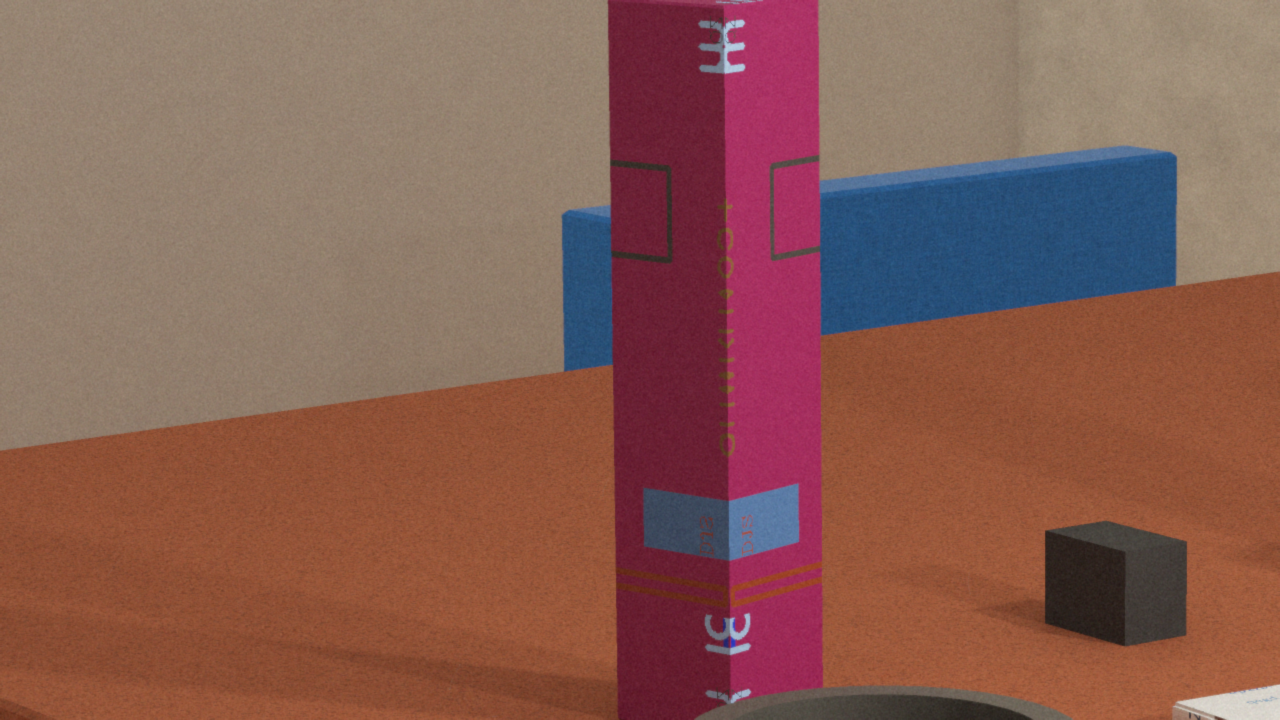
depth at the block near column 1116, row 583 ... 4.6 feet
